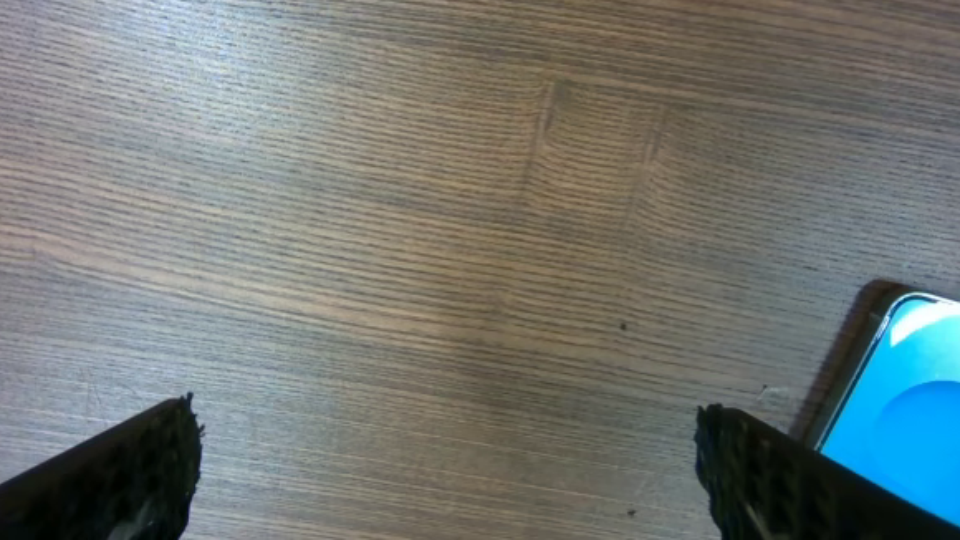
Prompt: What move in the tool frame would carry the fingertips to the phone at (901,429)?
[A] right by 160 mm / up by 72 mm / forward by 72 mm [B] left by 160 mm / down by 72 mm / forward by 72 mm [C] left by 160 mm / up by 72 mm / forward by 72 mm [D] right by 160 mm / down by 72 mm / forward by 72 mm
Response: D

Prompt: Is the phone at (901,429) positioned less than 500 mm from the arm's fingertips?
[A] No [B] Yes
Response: B

